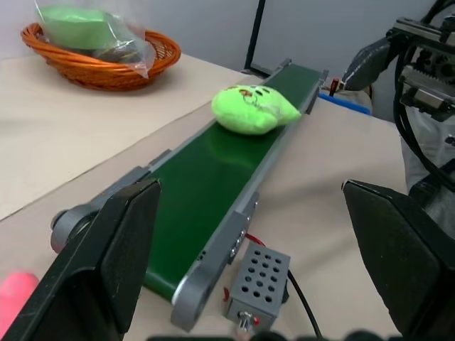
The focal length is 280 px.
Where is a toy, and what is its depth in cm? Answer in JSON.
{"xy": [245, 109], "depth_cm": 31.2}
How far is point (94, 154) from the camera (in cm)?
33.9
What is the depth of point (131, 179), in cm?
22.8
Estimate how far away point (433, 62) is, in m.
0.189
